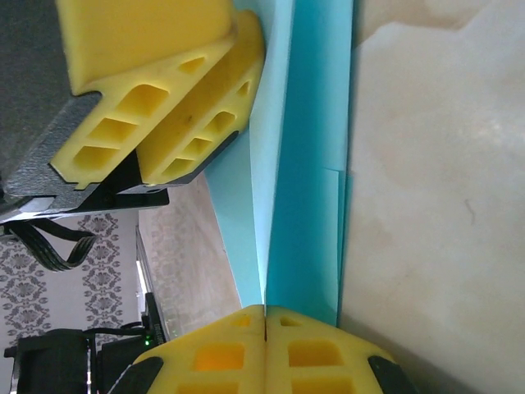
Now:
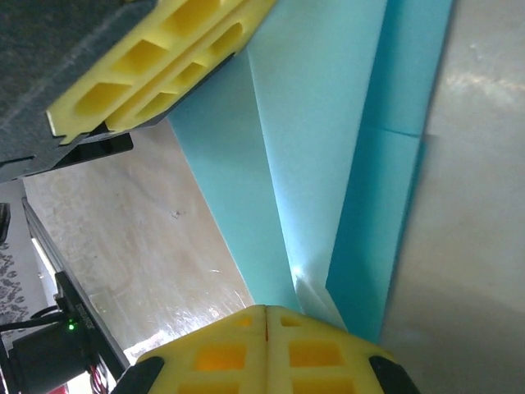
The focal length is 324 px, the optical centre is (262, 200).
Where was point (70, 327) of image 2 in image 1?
[146, 342]
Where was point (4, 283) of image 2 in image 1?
[110, 296]
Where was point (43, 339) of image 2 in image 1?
[123, 347]
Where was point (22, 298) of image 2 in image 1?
[121, 311]
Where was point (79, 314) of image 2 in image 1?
[155, 333]
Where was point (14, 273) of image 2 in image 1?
[119, 288]
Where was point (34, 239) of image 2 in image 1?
[138, 261]
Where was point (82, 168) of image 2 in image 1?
[173, 204]
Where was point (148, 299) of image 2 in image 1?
[201, 323]
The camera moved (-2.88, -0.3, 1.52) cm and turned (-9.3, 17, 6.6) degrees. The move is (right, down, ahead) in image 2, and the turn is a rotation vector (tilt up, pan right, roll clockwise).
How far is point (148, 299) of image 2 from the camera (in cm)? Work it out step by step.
Match in image 1: (201, 323)
Lens distortion: small
Corrected for the turn = (201, 323) rotated by (9.3, -17, -6.6) degrees = (111, 287)
Parallax in x = 111 - 148 = -37 px
Pixels from centre = 111 - 262 = -151 px
Depth = (focal length * move right - pixels from centre * move ahead) / parallax = (324 * (-2.88) - (-151) * 1.52) / (-37) = (-933.12 - (-229.52)) / (-37) = -703.6 / (-37) = 19.0 cm
